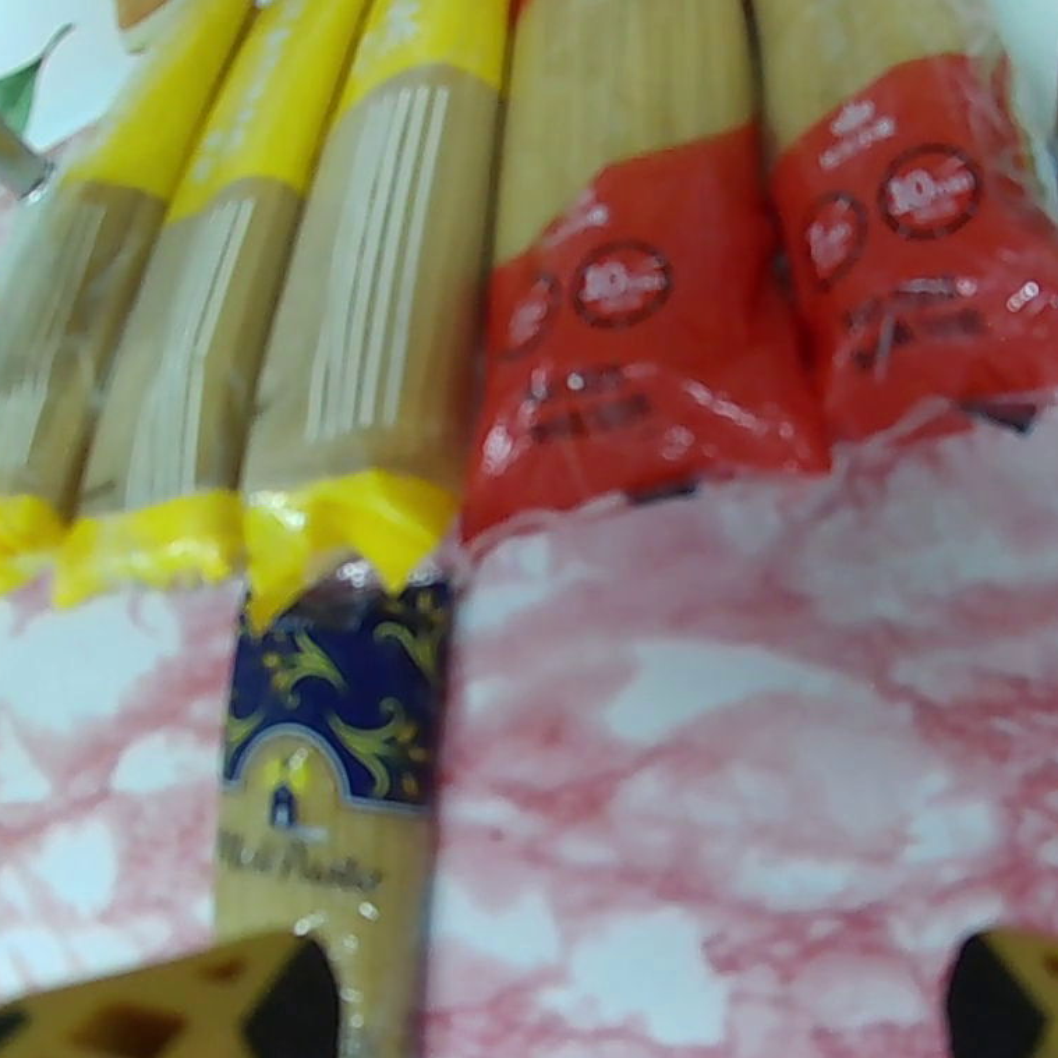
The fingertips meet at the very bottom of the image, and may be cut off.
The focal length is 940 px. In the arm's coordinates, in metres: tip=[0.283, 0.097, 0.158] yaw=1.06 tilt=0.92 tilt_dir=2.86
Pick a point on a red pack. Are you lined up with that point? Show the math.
Red pack: pixel (943, 294)
Where the gripper would land if it went straight down: (826, 948)
Error right in the picture: about 0.043 m
Error up in the picture: about 0.114 m
Picture right, in the arm's axes = (cos(yaw), sin(yaw)) = (cos(1.06), sin(1.06)) = (0.489, 0.872)
Picture up, in the arm's axes = (-sin(yaw), cos(yaw)) = (-0.872, 0.489)
Move = error right * picture right + error up * picture up = 0.043 * (0.489, 0.872) + 0.114 * (-0.872, 0.489) = (-0.078, 0.093) m
New position = tip + move = (0.283, 0.097) + (-0.078, 0.093) = (0.205, 0.190) m
Distance to move = sqrt((-0.078)^2 + 0.093^2) = 0.121 m
Lined up (within 0.02 m)? 0.121 >= 0.02, so no
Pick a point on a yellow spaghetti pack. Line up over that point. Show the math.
Yellow spaghetti pack: pixel (162, 473)
Where the gripper would land if it went straight down: (826, 948)
Error right in the picture: about -0.154 m
Error up in the picture: about 0.117 m
Picture right, in the arm's axes = (cos(yaw), sin(yaw)) = (cos(1.06), sin(1.06)) = (0.489, 0.872)
Picture up, in the arm's axes = (-sin(yaw), cos(yaw)) = (-0.872, 0.489)
Move = error right * picture right + error up * picture up = -0.154 * (0.489, 0.872) + 0.117 * (-0.872, 0.489) = (-0.177, -0.077) m
New position = tip + move = (0.283, 0.097) + (-0.177, -0.077) = (0.106, 0.020) m
Distance to move = sqrt((-0.177)^2 + (-0.077)^2) = 0.193 m
Lined up before moving (within 0.02 m)? 0.193 >= 0.02, so no
